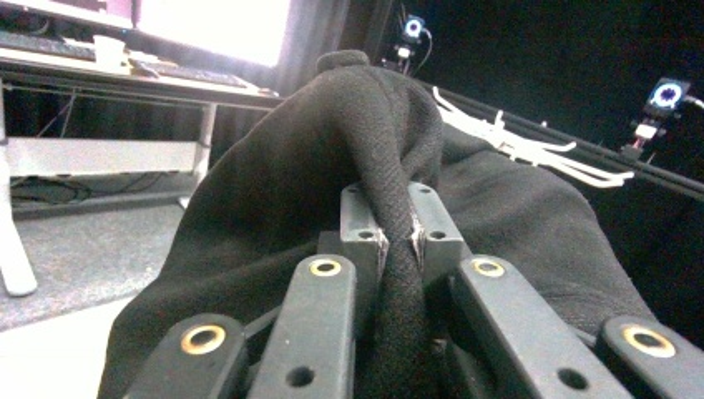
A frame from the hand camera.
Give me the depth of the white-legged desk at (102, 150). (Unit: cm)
146.5 cm
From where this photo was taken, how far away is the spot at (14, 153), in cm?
127.2 cm
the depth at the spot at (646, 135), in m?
1.011 m
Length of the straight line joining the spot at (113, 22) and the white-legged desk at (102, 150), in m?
0.507 m
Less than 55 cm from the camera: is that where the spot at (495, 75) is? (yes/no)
no
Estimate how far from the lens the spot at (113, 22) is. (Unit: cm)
125.1 cm
